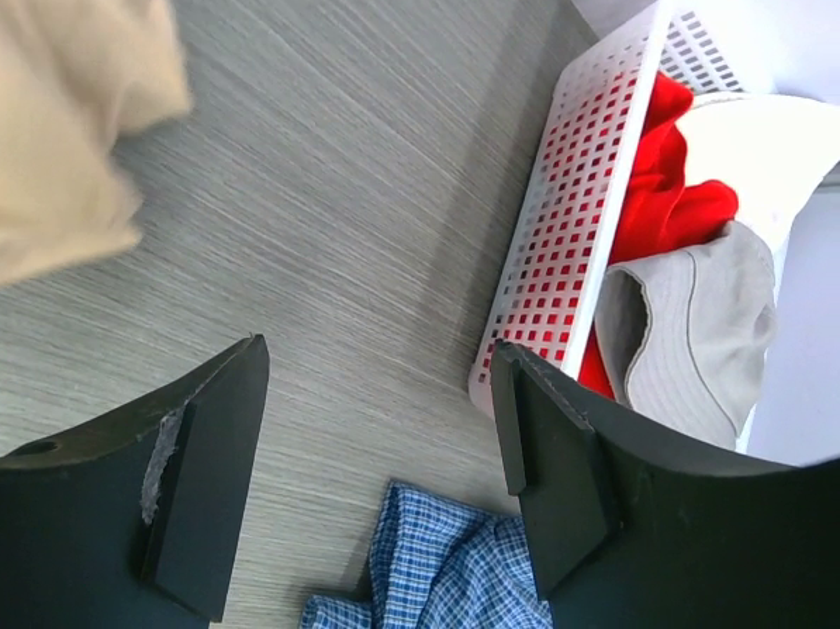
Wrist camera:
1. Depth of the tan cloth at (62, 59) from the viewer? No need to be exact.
0.22 meters
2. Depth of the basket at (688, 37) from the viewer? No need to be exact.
0.39 meters
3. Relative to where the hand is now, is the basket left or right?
right
